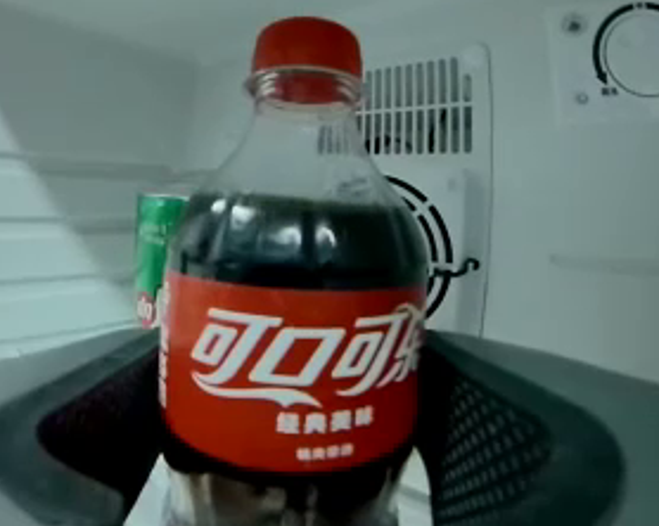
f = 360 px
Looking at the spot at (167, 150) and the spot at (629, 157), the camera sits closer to the spot at (629, 157).
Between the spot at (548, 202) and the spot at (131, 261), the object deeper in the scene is the spot at (131, 261).
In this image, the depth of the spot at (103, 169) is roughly 21.5 centimeters.
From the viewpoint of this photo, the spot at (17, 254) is 18.4 centimeters away.
